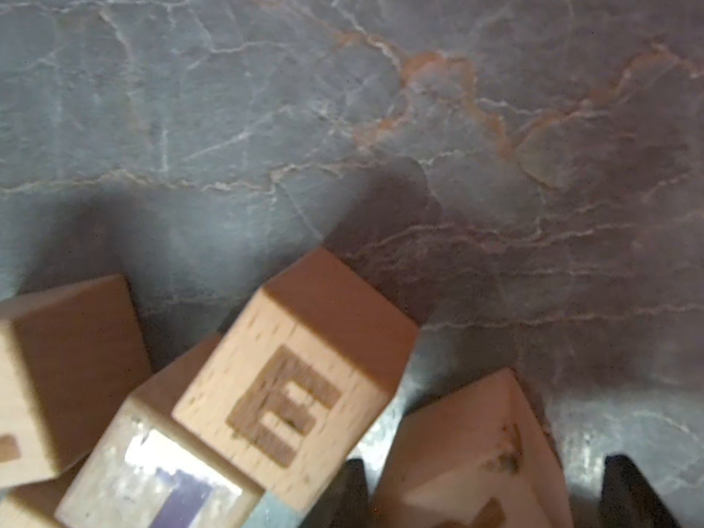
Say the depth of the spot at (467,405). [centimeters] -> 11.0 centimetres
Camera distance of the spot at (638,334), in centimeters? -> 10.5 centimetres
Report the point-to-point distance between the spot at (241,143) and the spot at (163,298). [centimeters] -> 4.0 centimetres
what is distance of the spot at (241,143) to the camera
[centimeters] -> 12.1 centimetres
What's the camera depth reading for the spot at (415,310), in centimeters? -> 11.8 centimetres
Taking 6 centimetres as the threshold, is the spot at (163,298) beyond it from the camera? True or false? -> true
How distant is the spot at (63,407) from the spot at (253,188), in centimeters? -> 5.2 centimetres
